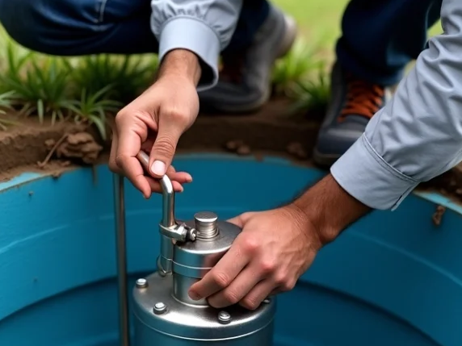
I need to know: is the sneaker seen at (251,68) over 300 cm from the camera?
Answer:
no
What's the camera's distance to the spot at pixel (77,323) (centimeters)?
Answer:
Close to 127.8 cm.
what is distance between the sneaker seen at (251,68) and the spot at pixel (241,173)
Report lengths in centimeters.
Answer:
About 14.4 cm, straight-line.
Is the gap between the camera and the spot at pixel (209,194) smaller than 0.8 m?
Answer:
no
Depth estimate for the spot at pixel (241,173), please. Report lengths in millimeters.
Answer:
I'd estimate 1267 mm.
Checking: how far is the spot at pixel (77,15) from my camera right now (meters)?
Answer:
1.200 m, roughly.
